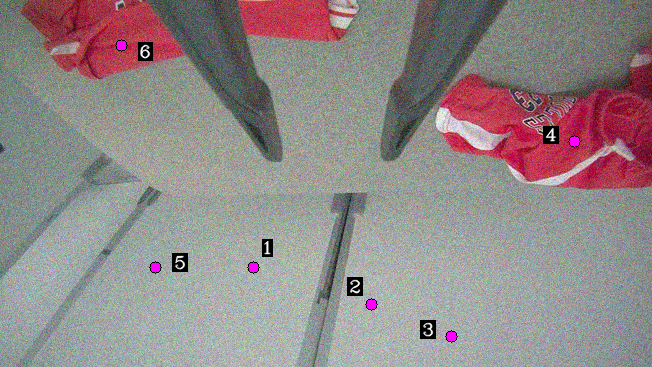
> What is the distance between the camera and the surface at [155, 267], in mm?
915
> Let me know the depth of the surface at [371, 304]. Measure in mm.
604
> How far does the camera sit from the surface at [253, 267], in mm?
782
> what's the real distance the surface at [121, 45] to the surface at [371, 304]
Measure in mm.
678
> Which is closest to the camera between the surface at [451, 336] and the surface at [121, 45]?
surface at [121, 45]
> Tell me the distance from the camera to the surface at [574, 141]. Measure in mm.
242
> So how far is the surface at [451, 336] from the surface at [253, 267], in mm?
561
